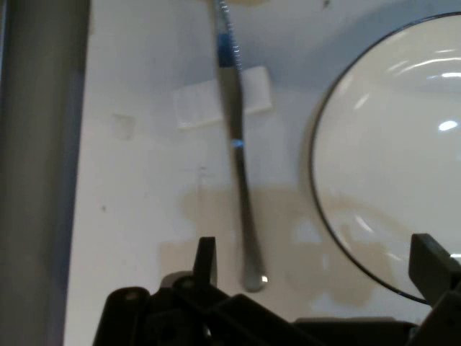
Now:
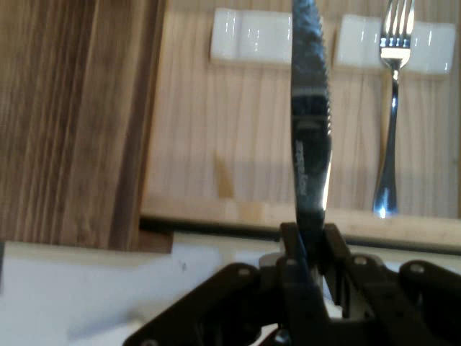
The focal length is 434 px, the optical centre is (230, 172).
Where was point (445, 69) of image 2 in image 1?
out of view
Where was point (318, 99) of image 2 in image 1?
moved
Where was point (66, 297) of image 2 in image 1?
[175, 40]
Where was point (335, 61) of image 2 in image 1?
out of view
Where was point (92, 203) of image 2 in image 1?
out of view
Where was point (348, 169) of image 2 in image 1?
out of view
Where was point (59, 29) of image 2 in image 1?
out of view
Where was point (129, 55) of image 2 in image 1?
out of view
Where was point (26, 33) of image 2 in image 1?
out of view
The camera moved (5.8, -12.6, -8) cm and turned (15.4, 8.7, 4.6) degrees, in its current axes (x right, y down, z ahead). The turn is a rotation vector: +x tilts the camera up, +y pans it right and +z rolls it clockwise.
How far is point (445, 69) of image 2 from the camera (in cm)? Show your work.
In image 1: out of view, so can't triangulate
Depth ≈ 40.7 cm
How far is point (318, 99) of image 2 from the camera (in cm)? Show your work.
In image 1: it moved, so can't triangulate
Depth ≈ 16.0 cm
